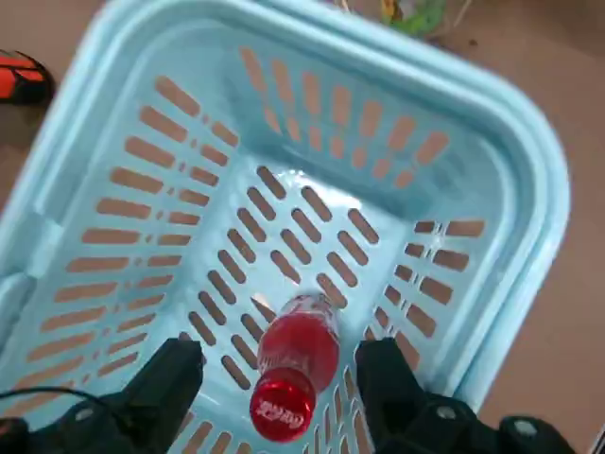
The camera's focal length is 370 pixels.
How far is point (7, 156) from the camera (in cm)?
37.2
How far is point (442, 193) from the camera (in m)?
0.238
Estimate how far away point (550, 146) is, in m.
0.148
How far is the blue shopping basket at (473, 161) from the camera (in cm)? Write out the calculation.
Physical size ≈ 23.3 cm
Edges: (33, 148), (517, 331)
Size in the image = sqrt((517 - 33)^2 + (331 - 148)^2) = 517 px
Depth = focal length * physical size / size in the image = 370 * 23.3 / 517 = 16.7 cm
